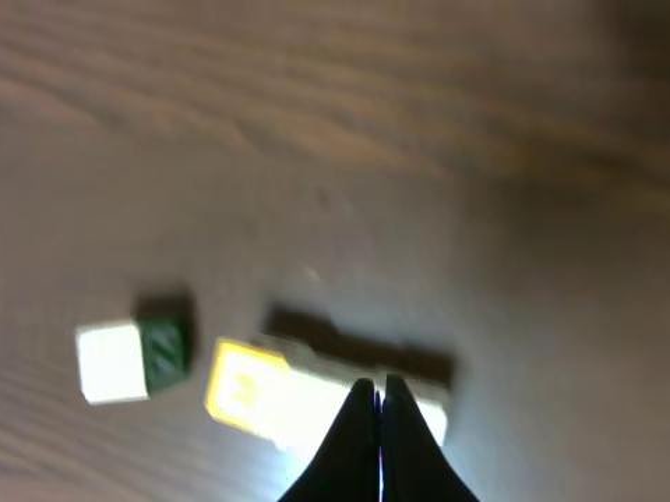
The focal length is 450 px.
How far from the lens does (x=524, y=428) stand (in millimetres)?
177

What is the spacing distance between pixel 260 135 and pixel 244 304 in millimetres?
79

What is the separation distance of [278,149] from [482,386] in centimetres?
13.8

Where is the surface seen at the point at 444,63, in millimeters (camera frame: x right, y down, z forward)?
(48, -82, 193)

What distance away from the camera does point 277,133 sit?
0.700 ft

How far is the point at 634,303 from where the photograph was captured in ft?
0.551

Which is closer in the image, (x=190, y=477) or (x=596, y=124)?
(x=596, y=124)

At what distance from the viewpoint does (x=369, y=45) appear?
20.3 centimetres

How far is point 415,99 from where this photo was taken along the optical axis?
19.6 cm

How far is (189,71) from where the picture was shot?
0.748ft

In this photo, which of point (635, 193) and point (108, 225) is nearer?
point (635, 193)

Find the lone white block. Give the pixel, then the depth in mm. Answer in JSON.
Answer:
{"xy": [116, 364], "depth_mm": 196}

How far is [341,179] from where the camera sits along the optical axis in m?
0.204

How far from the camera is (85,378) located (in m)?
0.200

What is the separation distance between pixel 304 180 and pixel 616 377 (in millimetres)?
153

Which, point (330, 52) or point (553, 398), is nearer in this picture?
point (553, 398)

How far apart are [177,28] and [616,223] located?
0.731 ft

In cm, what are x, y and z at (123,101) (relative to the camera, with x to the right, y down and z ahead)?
(-10.7, -7.6, 23.8)

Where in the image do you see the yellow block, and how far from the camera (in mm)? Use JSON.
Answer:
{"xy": [249, 384], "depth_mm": 179}
